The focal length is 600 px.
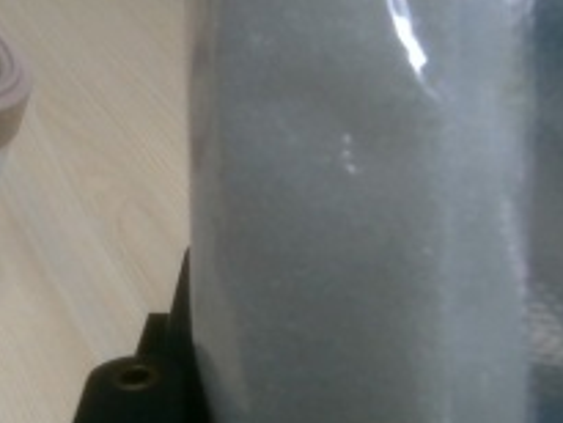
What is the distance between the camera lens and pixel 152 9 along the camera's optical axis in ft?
1.93

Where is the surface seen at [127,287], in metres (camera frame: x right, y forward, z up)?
(-0.071, 0.270, -0.035)

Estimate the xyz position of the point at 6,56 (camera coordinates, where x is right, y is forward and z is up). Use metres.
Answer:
(-0.085, 0.182, 0.048)

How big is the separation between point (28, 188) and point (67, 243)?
0.04m

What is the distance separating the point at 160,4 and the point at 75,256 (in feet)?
1.37

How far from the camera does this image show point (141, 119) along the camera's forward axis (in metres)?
0.40

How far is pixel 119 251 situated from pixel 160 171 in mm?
89

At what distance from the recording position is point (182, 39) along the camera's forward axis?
56.7cm

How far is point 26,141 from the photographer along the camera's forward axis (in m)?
0.32

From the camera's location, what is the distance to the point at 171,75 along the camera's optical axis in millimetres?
486

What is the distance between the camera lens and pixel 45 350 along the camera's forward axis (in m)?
0.22

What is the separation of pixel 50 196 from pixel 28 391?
119 millimetres

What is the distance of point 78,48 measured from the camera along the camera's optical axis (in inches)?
17.29

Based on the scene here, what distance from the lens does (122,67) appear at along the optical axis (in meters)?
0.45

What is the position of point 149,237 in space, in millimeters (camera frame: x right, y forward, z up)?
(-69, 308, -14)

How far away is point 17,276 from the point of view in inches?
9.44
